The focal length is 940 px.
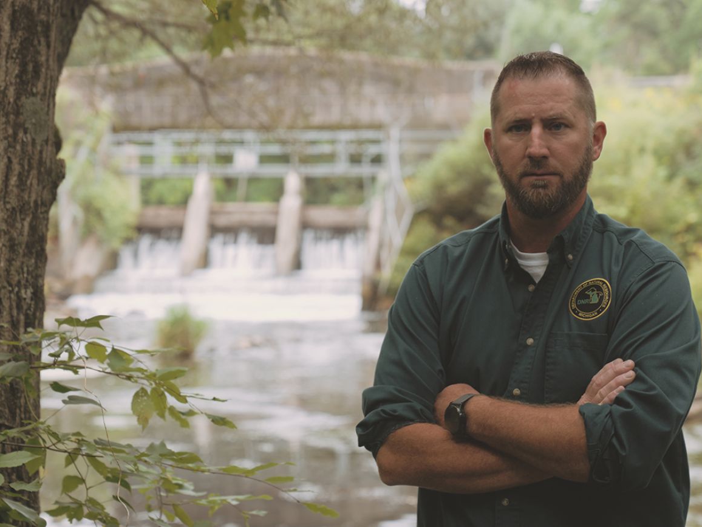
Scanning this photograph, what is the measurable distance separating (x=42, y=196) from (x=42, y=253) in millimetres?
139

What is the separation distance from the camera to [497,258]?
2030 mm

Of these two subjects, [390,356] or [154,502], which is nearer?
[390,356]

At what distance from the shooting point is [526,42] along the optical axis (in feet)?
105

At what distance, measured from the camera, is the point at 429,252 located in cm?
211

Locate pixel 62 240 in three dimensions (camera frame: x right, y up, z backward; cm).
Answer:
(-602, 48, -1967)

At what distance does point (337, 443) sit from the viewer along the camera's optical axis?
8141 millimetres

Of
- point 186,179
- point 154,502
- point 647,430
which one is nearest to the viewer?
point 647,430

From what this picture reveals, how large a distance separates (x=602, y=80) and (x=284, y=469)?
17.9 meters

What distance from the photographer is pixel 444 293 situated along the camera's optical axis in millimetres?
2030

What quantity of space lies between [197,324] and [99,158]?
381 inches

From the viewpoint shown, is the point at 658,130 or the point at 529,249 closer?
the point at 529,249

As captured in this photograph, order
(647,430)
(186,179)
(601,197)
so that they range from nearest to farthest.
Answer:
1. (647,430)
2. (601,197)
3. (186,179)

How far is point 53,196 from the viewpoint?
2302 millimetres

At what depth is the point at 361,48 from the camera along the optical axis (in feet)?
23.8

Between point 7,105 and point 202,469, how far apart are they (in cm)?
92

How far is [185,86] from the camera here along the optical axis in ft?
22.3

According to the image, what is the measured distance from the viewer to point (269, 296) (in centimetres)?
1807

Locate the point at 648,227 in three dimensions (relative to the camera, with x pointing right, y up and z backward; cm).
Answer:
(513, 63, -1615)

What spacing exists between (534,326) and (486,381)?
153 mm

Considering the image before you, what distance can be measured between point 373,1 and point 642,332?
5.70 meters

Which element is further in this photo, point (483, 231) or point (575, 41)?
point (575, 41)

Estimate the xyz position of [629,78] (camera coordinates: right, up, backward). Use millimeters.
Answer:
(7636, 5079, -25731)
